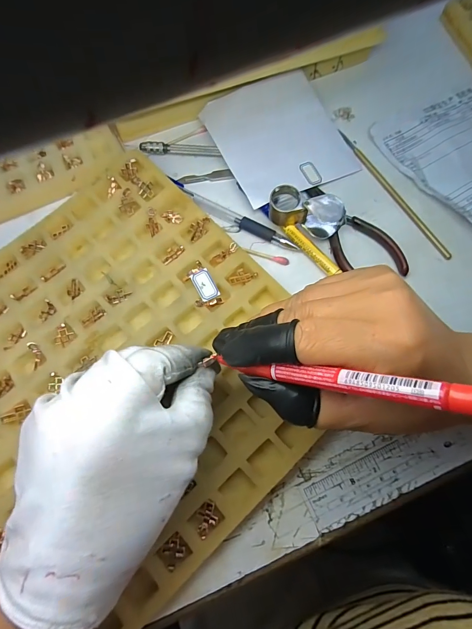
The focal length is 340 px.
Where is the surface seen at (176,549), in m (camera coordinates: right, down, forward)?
(-0.035, 0.140, 0.200)

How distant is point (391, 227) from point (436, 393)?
210 millimetres

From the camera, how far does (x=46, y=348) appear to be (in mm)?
236

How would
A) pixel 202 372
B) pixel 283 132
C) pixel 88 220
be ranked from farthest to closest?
pixel 283 132, pixel 88 220, pixel 202 372

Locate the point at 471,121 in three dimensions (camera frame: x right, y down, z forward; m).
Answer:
(0.218, -0.179, 0.311)

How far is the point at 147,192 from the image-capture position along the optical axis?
0.882 feet

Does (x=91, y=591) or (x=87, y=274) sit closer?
(x=91, y=591)

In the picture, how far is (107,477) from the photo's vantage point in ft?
0.429

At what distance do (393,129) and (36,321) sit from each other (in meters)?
0.346

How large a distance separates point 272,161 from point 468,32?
0.254m

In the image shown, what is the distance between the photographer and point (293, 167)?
29.1cm

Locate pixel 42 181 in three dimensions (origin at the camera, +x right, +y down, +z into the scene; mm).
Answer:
(-163, -112, 283)

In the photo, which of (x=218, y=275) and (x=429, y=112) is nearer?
(x=218, y=275)

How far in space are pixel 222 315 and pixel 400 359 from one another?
0.444 ft

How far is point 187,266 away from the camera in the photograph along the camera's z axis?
0.253m

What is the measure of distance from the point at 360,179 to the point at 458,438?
219 millimetres

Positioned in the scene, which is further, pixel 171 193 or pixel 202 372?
pixel 171 193

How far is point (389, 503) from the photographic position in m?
0.215

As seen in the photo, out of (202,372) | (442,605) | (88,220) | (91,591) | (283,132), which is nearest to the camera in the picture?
(91,591)

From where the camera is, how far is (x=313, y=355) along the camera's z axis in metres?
0.134

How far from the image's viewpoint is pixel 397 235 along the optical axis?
0.914 ft

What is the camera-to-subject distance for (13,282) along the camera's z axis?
0.841 ft

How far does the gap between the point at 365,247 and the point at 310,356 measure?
18.1cm
